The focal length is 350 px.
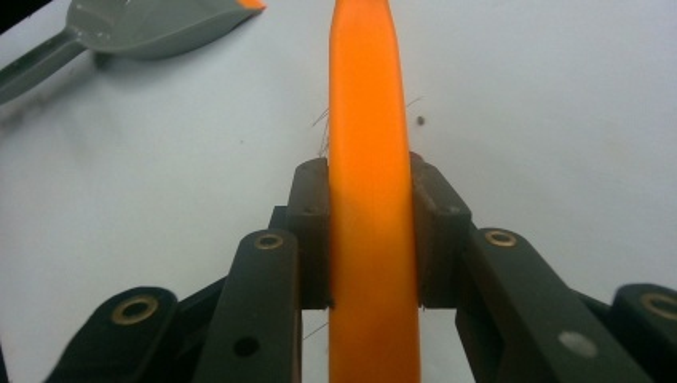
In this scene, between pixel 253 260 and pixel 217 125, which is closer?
pixel 253 260

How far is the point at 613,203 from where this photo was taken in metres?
0.181

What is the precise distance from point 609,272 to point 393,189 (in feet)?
0.496

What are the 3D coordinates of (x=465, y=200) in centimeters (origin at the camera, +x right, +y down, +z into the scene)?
(7.3, 0.5, 19.9)

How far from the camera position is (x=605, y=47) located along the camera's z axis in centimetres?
22.2

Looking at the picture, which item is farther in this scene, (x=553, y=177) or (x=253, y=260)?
(x=553, y=177)

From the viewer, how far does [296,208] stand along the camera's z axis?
7.8cm

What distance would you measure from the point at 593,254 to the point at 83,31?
424 mm

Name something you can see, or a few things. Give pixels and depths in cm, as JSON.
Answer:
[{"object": "orange handle", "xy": [371, 120], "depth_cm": 8.2}, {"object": "dustpan", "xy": [144, 24], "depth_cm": 35.0}]

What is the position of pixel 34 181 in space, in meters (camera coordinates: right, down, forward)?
(-0.254, -0.008, 0.289)

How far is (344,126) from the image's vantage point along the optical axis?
81 millimetres

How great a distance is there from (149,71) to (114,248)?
170mm

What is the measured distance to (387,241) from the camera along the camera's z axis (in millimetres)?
84

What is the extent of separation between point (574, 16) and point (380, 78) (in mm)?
236

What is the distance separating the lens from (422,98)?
0.237m

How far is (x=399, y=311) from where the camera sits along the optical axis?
81 mm

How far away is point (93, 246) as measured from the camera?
9.69 inches

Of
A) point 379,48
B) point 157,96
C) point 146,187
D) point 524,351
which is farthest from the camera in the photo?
point 157,96
